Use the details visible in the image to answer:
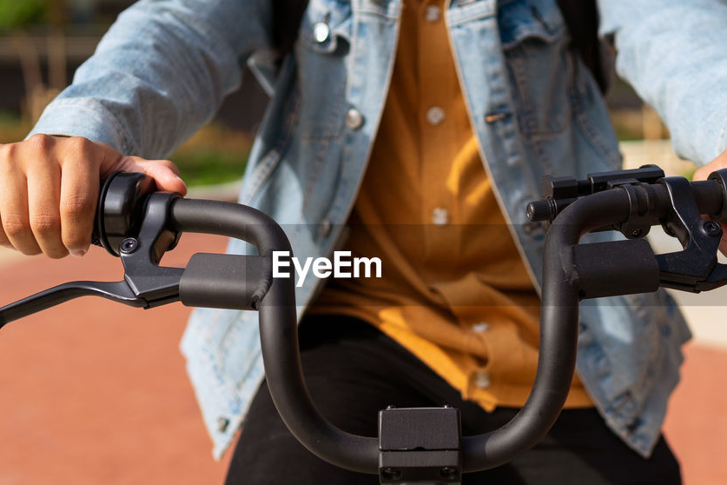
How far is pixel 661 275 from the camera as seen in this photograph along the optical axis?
3.17 ft

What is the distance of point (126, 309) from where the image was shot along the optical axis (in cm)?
829

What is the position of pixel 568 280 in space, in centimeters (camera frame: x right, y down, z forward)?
(19, 3, 94)

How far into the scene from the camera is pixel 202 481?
4.29 meters

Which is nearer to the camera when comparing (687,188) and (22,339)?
(687,188)

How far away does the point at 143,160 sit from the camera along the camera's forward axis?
44.7 inches

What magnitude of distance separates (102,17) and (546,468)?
3588 cm

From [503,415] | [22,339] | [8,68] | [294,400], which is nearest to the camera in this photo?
[294,400]

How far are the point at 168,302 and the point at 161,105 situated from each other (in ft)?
1.60

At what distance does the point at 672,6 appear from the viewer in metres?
1.54

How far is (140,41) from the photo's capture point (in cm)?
145

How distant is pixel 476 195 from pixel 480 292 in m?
0.16

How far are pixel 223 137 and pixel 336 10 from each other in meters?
23.4

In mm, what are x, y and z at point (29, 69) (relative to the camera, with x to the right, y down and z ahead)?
(-10095, -5221, 31720)

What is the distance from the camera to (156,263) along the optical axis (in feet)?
3.36

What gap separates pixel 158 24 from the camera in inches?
59.2

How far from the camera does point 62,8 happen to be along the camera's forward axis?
23024 mm

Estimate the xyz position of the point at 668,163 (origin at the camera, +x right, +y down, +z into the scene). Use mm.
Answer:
(5623, -1452, 18694)

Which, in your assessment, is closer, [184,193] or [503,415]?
[184,193]

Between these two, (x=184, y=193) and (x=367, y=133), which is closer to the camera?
(x=184, y=193)

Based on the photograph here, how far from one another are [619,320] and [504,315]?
199 millimetres

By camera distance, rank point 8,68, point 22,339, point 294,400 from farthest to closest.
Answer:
1. point 8,68
2. point 22,339
3. point 294,400

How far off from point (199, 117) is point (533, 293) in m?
0.59
